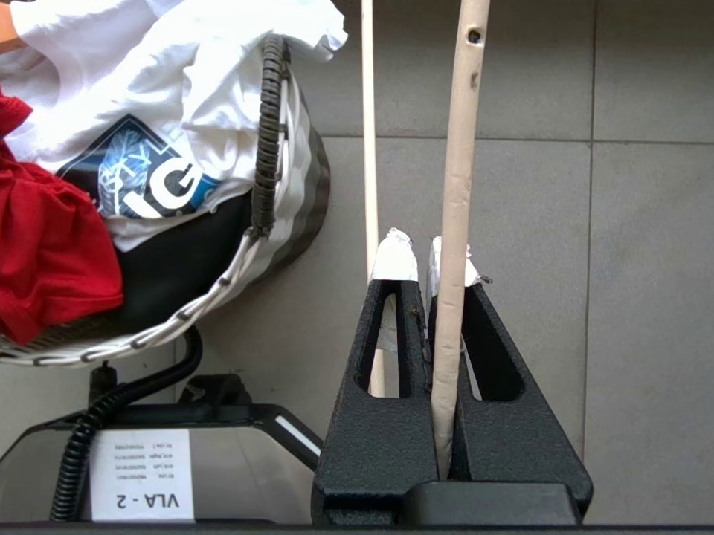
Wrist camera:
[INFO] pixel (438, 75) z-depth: 68 cm
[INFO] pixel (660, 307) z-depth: 65 cm
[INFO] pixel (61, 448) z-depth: 48 cm
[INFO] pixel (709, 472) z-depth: 65 cm
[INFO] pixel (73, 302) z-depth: 37 cm
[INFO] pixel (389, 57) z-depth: 68 cm
